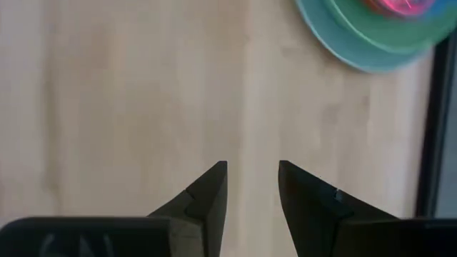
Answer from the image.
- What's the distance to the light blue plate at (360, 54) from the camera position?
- 283 mm
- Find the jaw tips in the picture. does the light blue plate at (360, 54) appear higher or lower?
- higher
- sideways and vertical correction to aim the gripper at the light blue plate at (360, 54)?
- 151 mm to the right; 44 mm up
